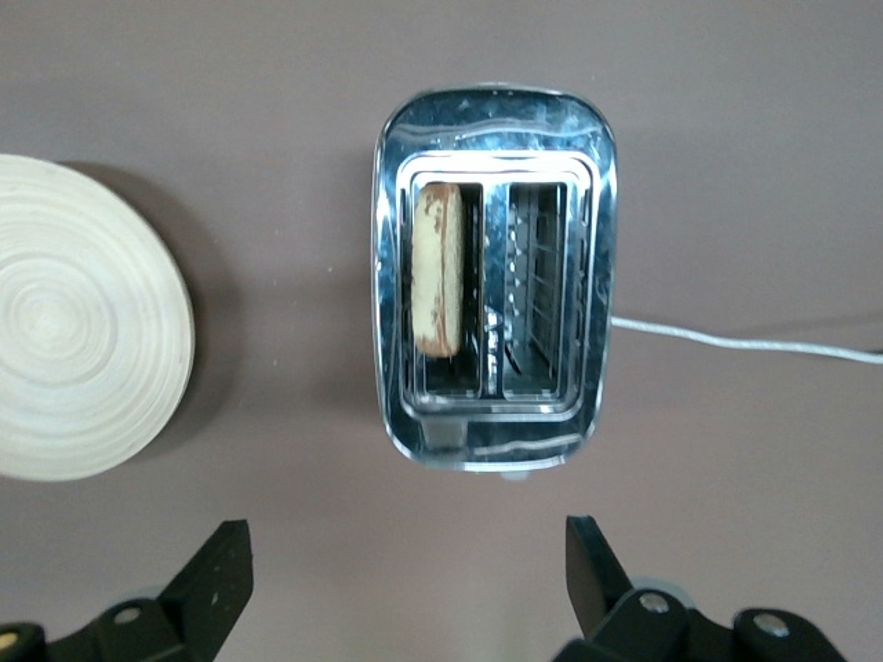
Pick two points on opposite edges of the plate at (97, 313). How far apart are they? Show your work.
Physical size ~ 27.6 cm
Edge pixels: (97, 182), (97, 473)
Size in pixels = 473 - 182 = 291 px
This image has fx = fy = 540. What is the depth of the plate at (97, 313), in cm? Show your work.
Distance from the camera = focal length * physical size / size in pixels = 540 * 27.6 / 291 = 51.2 cm
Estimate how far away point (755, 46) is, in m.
0.475
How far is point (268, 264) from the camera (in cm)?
51.1
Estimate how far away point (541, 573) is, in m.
0.586
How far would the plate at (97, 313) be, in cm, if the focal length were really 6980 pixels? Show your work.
Distance from the camera = focal length * physical size / size in pixels = 6980 * 27.6 / 291 = 662.0 cm
